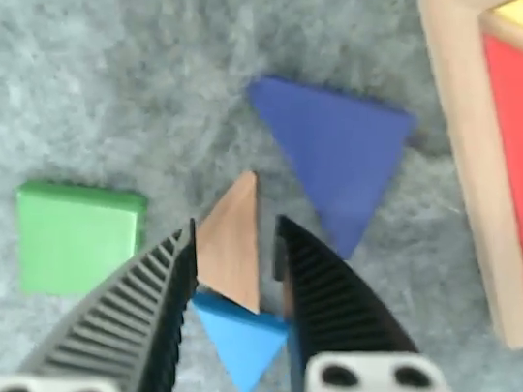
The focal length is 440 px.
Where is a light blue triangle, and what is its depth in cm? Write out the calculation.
Location: (242, 341)
Edges: (216, 347), (274, 315)
Size in pixels = √((274 - 216)² + (347 - 315)²) = 66 px
Actual size ≈ 2.1 cm
Distance from the camera = focal length × actual size / size in pixels = 440 × 2.1 / 66 = 14.0 cm
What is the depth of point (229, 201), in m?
0.12
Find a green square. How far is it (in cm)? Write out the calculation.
Location: (76, 235)
Edges: (19, 236), (138, 245)
Size in pixels = √((138 - 19)² + (245 - 236)²) = 119 px
Actual size ≈ 3.2 cm
Distance from the camera = focal length × actual size / size in pixels = 440 × 3.2 / 119 = 11.8 cm
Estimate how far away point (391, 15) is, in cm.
10.1
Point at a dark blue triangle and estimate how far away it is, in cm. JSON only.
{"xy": [336, 149], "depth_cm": 10.6}
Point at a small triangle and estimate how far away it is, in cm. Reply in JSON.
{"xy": [231, 256], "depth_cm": 12.5}
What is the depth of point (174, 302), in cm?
9.8
